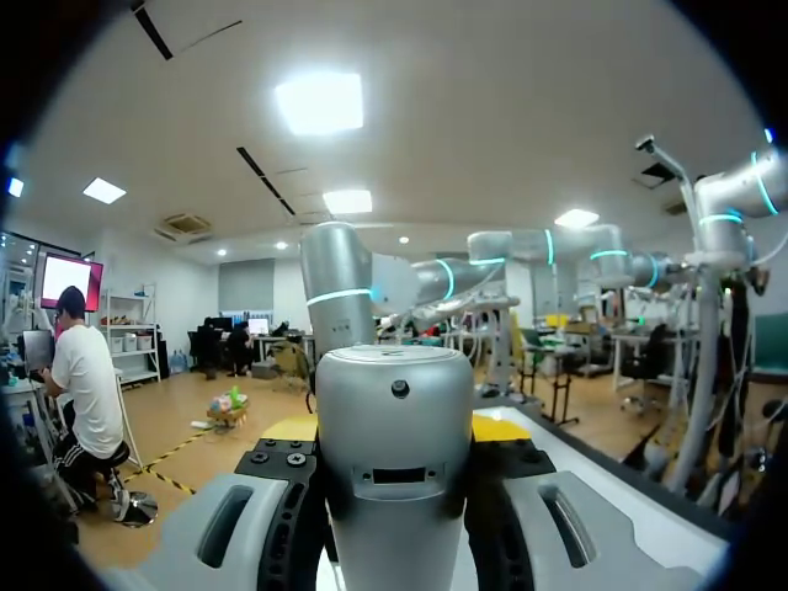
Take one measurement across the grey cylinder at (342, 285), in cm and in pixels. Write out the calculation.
Actual size: about 9.9 cm
Endpoints: (306, 291), (370, 281)
Size in the image = sqrt((370 - 306)^2 + (291 - 281)^2) = 65 px
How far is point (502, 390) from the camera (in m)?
2.24
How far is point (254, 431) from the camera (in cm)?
201.9
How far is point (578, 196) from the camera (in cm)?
277.1
